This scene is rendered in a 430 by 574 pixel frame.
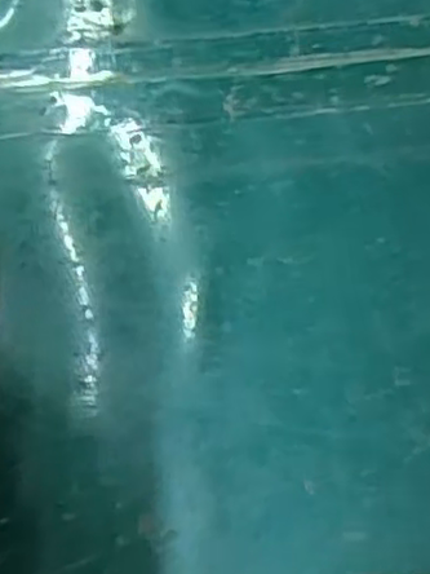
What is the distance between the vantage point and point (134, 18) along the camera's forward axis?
0.37m

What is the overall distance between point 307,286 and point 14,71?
15.9cm

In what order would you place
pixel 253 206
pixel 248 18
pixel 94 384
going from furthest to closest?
pixel 248 18
pixel 253 206
pixel 94 384

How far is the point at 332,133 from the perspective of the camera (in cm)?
32.9

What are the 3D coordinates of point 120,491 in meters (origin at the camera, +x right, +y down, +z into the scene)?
(-0.028, 0.061, 0.263)

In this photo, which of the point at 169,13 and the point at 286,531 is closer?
the point at 286,531

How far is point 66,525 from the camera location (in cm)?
25.9

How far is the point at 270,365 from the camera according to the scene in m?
0.28

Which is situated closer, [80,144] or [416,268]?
[416,268]

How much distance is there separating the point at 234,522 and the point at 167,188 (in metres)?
0.13

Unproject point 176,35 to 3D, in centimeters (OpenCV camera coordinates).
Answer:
(-1.7, -10.8, 36.2)

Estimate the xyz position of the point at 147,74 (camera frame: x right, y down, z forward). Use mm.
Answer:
(-28, -88, 351)

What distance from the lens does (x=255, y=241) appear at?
305 mm

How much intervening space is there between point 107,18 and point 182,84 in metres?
0.05

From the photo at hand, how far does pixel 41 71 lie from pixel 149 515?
192 mm

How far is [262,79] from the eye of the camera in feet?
1.13

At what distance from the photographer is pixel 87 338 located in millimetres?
291

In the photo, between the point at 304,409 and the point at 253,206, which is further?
the point at 253,206

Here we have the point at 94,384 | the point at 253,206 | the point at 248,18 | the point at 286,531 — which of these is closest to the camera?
the point at 286,531

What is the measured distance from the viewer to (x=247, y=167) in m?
0.32

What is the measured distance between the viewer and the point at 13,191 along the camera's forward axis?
12.72 inches

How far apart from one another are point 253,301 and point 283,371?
0.092 ft

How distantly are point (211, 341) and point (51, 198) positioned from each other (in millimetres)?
85
